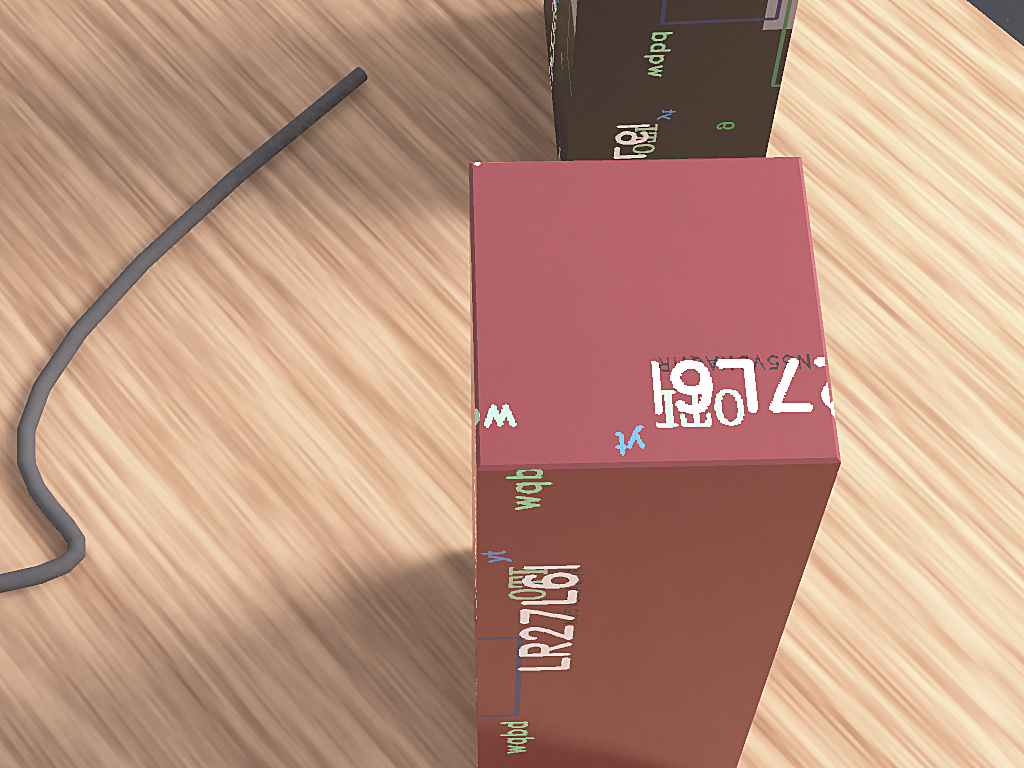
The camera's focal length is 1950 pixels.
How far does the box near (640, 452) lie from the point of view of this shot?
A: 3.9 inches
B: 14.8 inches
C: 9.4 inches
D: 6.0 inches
B
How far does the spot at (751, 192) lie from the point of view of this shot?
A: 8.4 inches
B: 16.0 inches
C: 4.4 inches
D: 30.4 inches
B
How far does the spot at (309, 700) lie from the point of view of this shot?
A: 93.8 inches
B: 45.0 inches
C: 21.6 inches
C
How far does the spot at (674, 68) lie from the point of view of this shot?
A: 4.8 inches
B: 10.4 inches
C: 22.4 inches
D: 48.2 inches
C
